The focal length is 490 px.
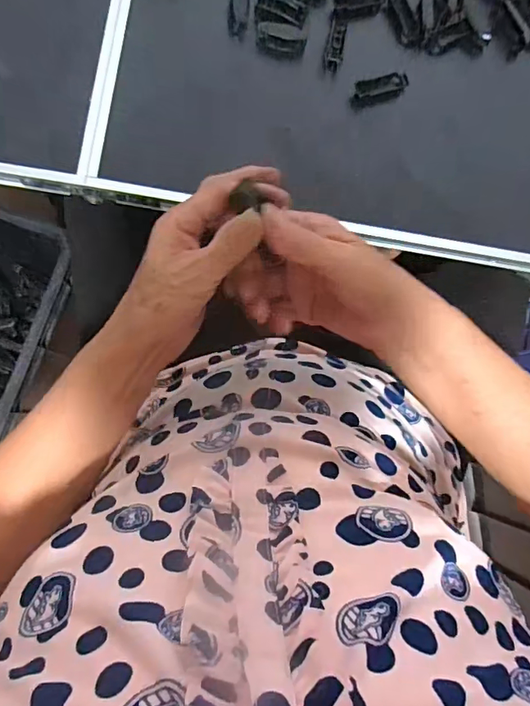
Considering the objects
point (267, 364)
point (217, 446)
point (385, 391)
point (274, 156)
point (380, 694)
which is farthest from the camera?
point (274, 156)

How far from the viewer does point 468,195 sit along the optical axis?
1.644 feet

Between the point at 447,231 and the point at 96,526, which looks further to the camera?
the point at 447,231

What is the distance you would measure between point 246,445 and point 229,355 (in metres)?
0.172

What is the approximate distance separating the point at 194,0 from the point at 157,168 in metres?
0.177

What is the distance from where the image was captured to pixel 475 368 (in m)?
0.318

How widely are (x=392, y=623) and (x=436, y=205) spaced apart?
410 mm

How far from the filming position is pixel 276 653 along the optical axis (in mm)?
188

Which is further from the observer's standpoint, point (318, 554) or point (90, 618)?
point (318, 554)

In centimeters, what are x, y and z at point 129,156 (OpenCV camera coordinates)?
(-12.6, -18.4, 46.2)

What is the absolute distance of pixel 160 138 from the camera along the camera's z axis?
1.552 feet

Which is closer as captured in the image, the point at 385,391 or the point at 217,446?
the point at 217,446

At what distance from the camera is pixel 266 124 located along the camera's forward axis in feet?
1.626

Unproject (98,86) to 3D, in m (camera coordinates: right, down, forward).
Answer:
(-0.155, -0.249, 0.463)

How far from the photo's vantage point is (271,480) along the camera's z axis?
286 mm

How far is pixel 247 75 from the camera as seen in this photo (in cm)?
49.6

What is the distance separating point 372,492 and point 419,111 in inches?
15.71

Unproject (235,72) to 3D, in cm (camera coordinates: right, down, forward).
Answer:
(-2.9, -28.0, 49.5)

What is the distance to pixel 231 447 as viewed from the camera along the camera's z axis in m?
0.300

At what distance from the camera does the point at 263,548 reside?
25.2 cm

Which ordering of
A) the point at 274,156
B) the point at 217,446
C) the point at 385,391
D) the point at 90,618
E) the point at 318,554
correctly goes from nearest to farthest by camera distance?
the point at 90,618
the point at 318,554
the point at 217,446
the point at 385,391
the point at 274,156

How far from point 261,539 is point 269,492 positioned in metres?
0.028

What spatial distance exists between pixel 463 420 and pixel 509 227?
261 millimetres
